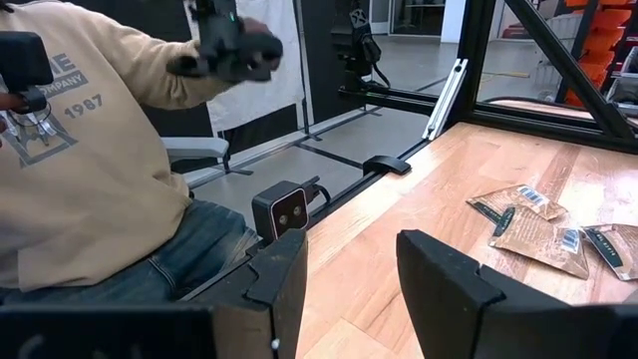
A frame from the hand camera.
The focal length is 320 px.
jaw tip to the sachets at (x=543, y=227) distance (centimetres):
28.6
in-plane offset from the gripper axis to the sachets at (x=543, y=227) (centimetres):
right by 20.4 and down by 9.5
